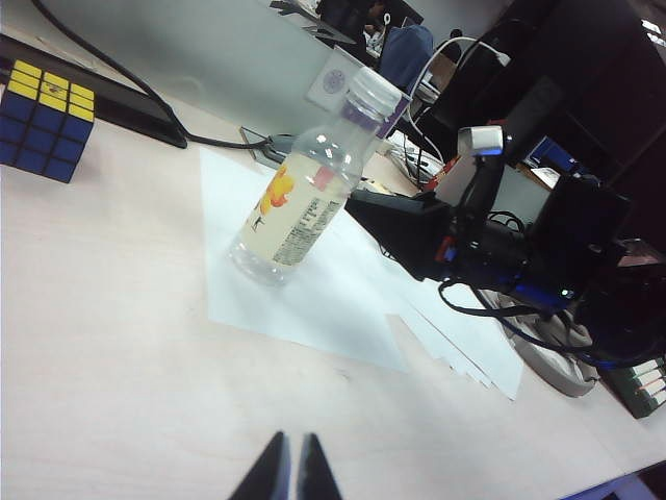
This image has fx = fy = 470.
### From the viewpoint of someone looking back toward the camera, is the coloured puzzle cube at (47, 111) left of the bottle at (313, 182)? Answer in JSON.
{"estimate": "no"}

### If a divider were set up midway between the bottle at (313, 182) and the coloured puzzle cube at (47, 111), which compartment would the bottle at (313, 182) end up in, from the camera's view: right or left? Answer in JSON.
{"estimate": "right"}

